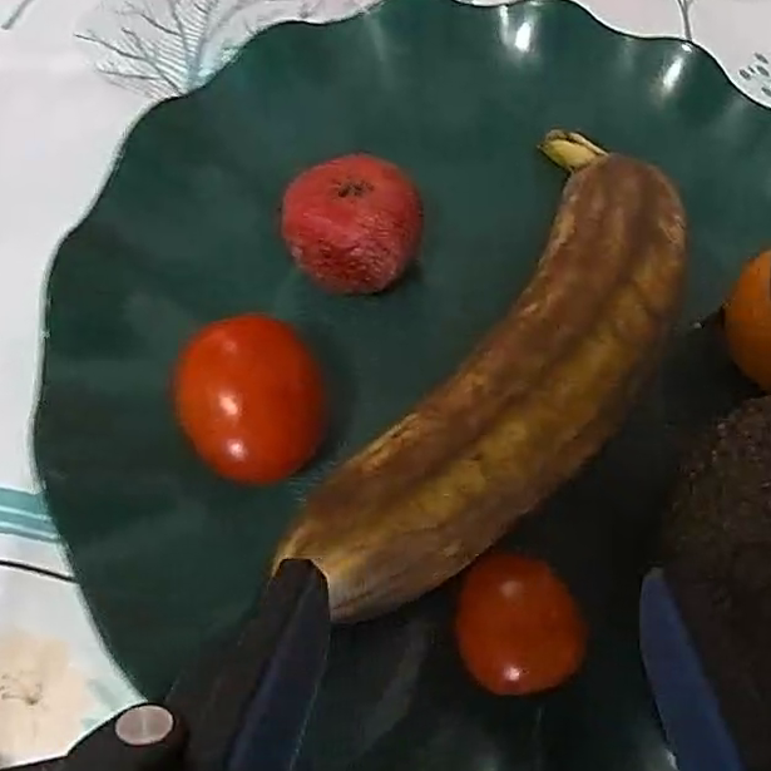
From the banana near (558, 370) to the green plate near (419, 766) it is 0.09 m.
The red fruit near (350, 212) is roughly 0.03 m across.
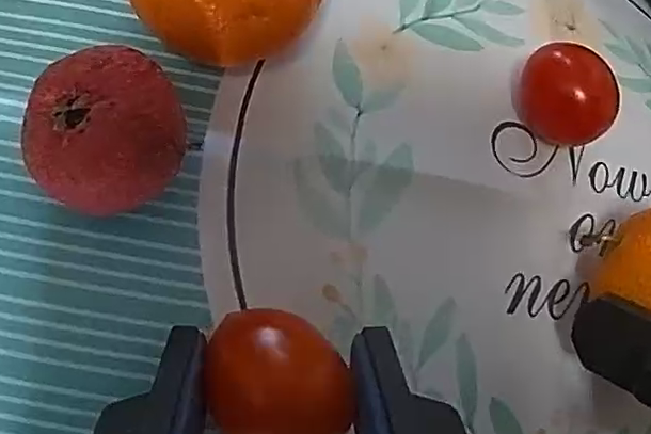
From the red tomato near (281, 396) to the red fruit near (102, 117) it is 0.06 m.
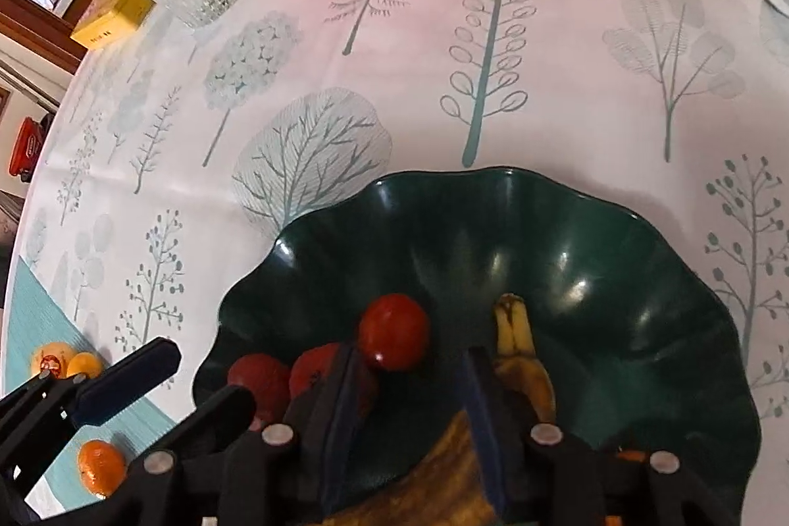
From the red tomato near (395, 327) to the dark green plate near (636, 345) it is 0.09 m.
